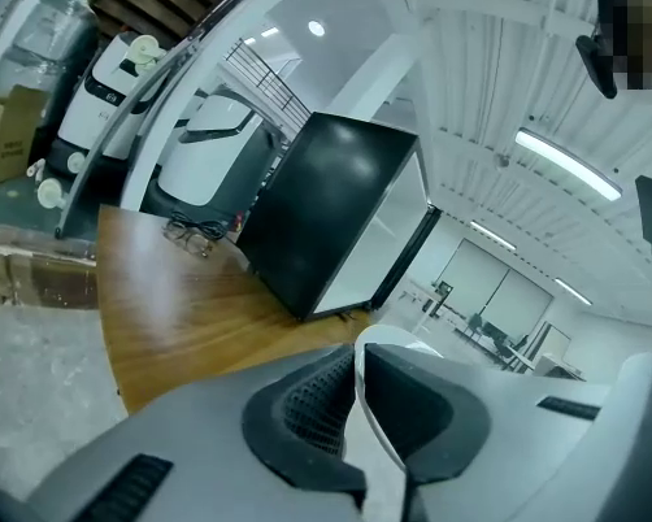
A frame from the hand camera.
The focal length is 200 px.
Of the wooden table at [191, 308] and the surface at [444, 116], the one farther from the camera is the surface at [444, 116].
The camera depth at the surface at [329, 265] is 47.7 centimetres.
Between the surface at [237, 227] and the surface at [179, 290], the one that comes first in depth is the surface at [179, 290].
